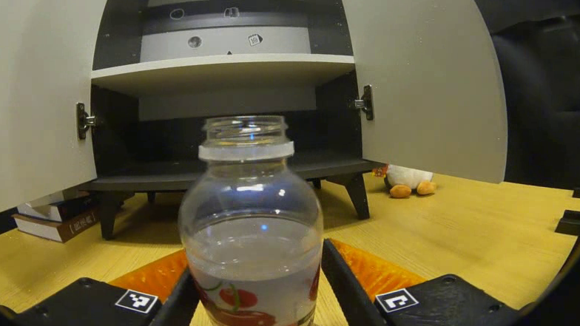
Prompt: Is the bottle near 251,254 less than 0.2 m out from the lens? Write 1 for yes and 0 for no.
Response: 1

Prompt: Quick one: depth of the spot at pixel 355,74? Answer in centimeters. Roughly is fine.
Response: Close to 38 cm.

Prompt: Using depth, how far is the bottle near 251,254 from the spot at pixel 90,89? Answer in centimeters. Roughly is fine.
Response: About 37 cm apart.

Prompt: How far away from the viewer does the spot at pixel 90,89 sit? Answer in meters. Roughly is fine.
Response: Looks like 0.25 m.

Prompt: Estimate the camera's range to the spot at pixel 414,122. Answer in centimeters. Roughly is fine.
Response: 27 cm or so.

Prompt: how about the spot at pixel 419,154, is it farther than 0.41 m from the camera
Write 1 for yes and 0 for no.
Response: 0

